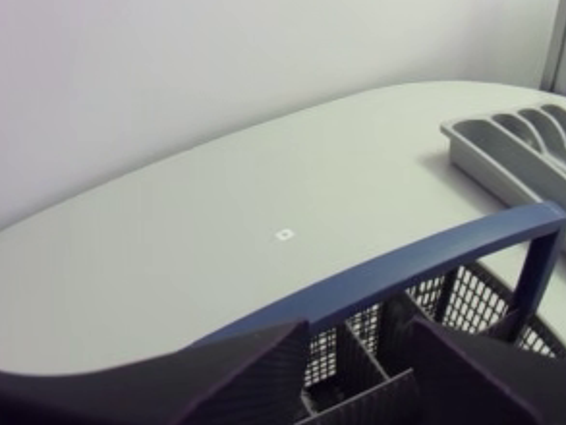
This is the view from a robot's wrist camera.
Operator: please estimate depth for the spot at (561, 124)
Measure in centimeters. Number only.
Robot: 65.4
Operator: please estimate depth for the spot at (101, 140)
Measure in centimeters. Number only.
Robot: 61.4
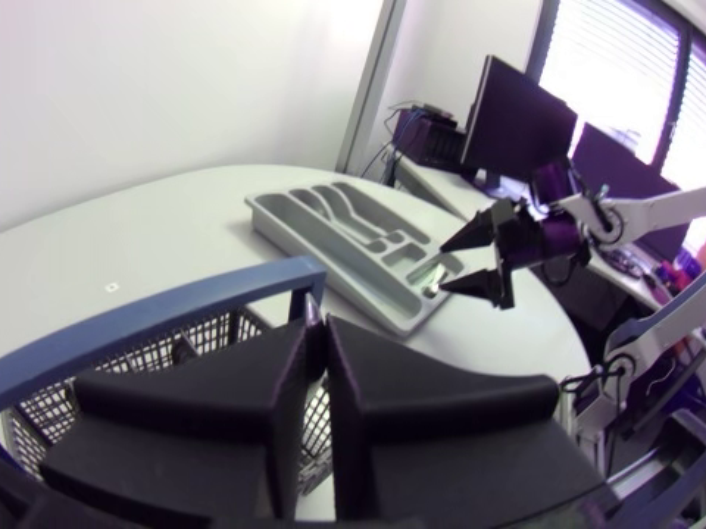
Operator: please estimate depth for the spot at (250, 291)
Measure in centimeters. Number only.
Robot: 14.4
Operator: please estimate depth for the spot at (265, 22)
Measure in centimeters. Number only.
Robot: 65.9
